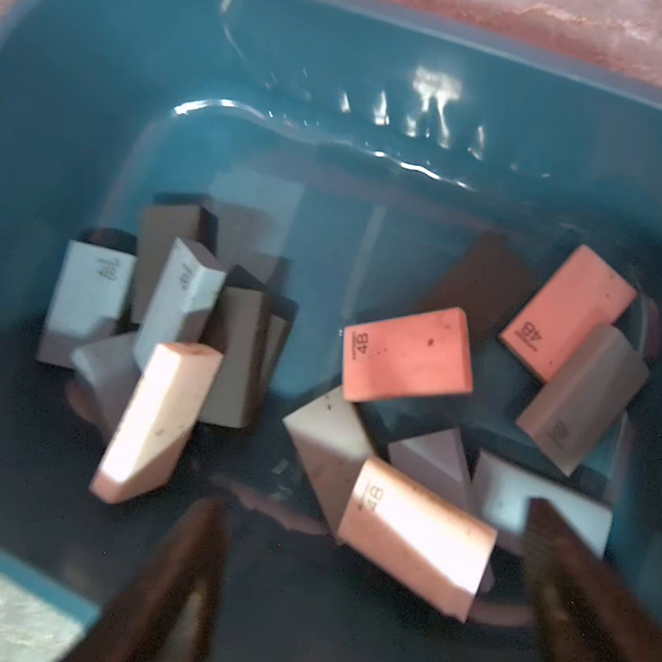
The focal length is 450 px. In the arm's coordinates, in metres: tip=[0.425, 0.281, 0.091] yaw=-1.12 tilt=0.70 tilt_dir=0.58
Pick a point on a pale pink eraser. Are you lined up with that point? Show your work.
Pale pink eraser: at (416, 537)
Going straight down, the gripper lands at: (392, 481)
Gap right in the picture ≈ 0.007 m
Gap up in the picture ≈ -0.015 m
Picture right, in the arm's axes = (cos(yaw), sin(yaw)) = (cos(-1.12), sin(-1.12)) = (0.436, -0.900)
Picture up, in the arm's axes = (-sin(yaw), cos(yaw)) = (0.900, 0.436)
Move = gap right × picture right + gap up × picture up = 0.007 × (0.436, -0.900) + (-0.015) × (0.900, 0.436) = (-0.010, -0.013) m
Target = tip + move = (0.425, 0.281) + (-0.010, -0.013) = (0.415, 0.268) m
Distance to move = √((-0.010)² + (-0.013)²) = 0.016 m
Lined up (within 0.02 m)? 0.016 < 0.02, so yes
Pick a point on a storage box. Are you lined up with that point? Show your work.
Storage box: at (18, 110)
Going straight down, the gripper lands at: (392, 481)
Gap right in the picture ≈ -0.120 m
Gap up in the picture ≈ 0.108 m
Picture right, in the arm's axes = (cos(yaw), sin(yaw)) = (cos(-1.12), sin(-1.12)) = (0.436, -0.900)
Picture up, in the arm's axes = (-sin(yaw), cos(yaw)) = (0.900, 0.436)
Move = gap right × picture right + gap up × picture up = -0.120 × (0.436, -0.900) + 0.108 × (0.900, 0.436) = (0.045, 0.155) m
Target = tip + move = (0.425, 0.281) + (0.045, 0.155) = (0.470, 0.436) m
Distance to move = √(0.045² + 0.155²) = 0.161 m
Lined up (within 0.02 m)? 0.161 ≥ 0.02, so no
